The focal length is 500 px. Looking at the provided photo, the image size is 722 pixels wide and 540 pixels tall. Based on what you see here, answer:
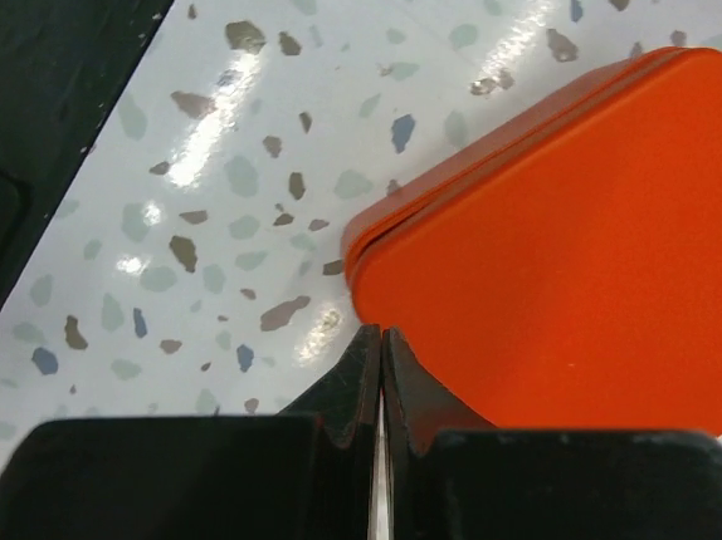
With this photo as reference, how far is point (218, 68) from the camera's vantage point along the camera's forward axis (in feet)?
0.79

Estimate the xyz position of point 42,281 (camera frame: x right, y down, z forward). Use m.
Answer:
(-0.161, 0.006, 0.255)

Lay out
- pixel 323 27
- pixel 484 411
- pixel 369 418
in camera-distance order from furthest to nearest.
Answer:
pixel 323 27
pixel 484 411
pixel 369 418

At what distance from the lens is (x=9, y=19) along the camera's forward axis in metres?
0.23

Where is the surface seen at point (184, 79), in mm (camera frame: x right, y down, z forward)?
(-85, -92, 242)

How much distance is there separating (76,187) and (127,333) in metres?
0.08

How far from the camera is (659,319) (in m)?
0.22

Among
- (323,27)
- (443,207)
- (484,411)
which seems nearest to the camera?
(443,207)

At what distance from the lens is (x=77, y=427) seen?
0.113ft

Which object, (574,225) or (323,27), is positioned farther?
(323,27)

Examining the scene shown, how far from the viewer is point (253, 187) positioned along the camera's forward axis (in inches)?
10.07

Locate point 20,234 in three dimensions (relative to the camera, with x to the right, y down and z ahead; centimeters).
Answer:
(-16.6, -1.8, 24.8)

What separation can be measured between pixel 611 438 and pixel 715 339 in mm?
248

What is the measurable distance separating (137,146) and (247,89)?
2.37 inches

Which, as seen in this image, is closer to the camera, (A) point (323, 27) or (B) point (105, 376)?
(A) point (323, 27)

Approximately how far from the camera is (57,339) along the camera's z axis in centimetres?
26.2

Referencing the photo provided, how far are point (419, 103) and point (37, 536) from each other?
0.25 meters

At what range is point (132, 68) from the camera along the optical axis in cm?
23.7

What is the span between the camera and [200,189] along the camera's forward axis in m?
0.25

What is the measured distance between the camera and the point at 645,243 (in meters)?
0.21

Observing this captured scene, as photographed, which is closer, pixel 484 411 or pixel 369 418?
pixel 369 418

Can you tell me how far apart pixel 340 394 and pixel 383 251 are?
4.37 inches

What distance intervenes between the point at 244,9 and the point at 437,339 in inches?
7.04
